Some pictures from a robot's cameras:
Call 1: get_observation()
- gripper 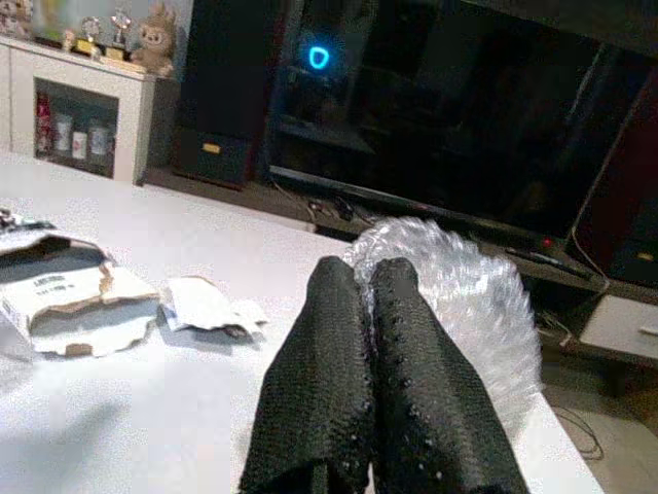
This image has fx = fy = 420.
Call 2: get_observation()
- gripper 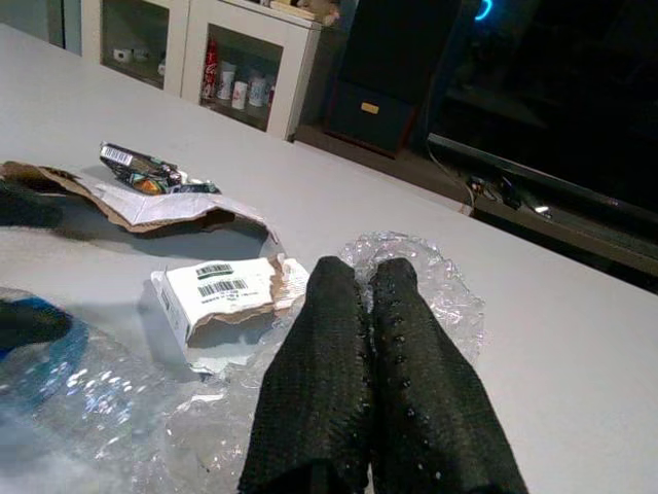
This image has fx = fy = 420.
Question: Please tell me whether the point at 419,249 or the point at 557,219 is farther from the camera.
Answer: The point at 557,219.

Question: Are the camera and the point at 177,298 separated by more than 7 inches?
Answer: Yep.

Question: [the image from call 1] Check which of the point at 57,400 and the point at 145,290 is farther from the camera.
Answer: The point at 145,290.

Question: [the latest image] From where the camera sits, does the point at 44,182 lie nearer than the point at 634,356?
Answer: Yep.

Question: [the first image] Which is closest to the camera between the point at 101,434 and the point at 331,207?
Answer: The point at 101,434.

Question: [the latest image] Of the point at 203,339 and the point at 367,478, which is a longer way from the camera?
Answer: The point at 203,339.

